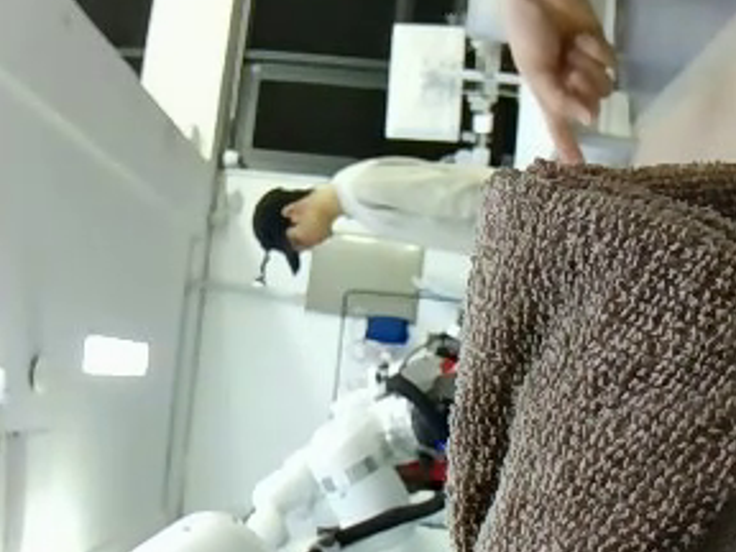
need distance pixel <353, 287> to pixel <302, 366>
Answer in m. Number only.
0.645
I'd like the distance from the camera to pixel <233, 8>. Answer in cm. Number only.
635.9
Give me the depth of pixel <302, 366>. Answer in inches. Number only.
231.5
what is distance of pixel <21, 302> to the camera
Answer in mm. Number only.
3457
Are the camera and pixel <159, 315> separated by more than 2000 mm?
yes
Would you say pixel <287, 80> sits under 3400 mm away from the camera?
no
